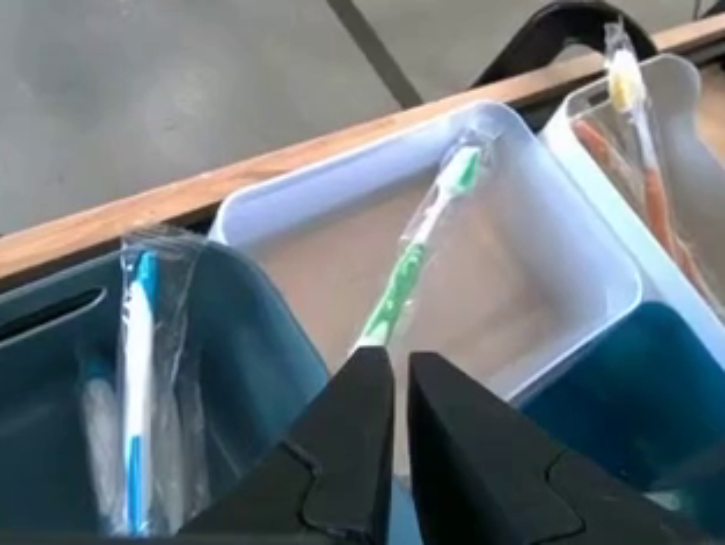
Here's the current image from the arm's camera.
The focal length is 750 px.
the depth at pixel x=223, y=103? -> ~152.2 cm
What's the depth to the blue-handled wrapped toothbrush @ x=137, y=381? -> ~23.6 cm
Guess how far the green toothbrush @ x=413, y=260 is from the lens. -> ~37.0 cm
